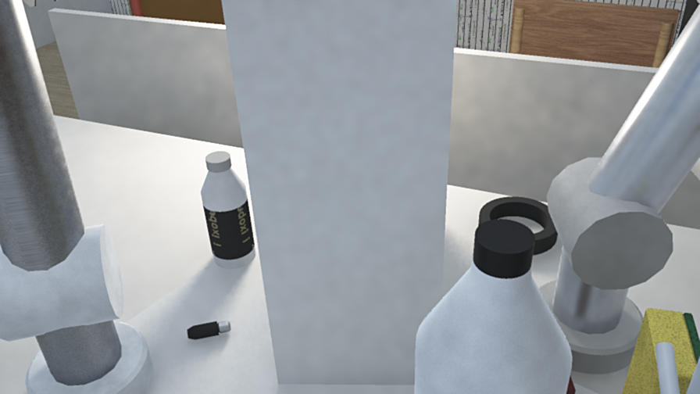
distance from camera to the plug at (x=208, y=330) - 696 millimetres
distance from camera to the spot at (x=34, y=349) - 701 millimetres
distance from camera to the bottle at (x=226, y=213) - 760 millimetres
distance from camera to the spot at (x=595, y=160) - 618 millimetres
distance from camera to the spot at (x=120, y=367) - 625 millimetres
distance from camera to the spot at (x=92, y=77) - 1333 millimetres
